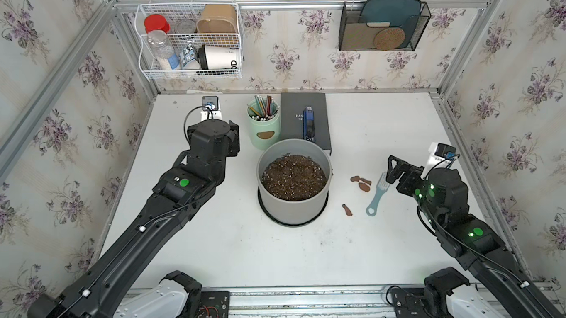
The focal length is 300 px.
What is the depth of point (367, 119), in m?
1.122
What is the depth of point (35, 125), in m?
0.640
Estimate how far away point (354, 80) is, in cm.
124.3
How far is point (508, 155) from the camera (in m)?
0.946
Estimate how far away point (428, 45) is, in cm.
111.9
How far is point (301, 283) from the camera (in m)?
0.784
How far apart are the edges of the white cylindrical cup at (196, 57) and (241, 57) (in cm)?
13.7
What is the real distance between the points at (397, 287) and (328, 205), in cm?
27.1
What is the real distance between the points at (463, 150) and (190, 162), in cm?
97.1
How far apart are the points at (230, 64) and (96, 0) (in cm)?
43.4
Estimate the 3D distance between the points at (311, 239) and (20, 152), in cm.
70.6
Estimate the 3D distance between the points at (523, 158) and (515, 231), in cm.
22.2
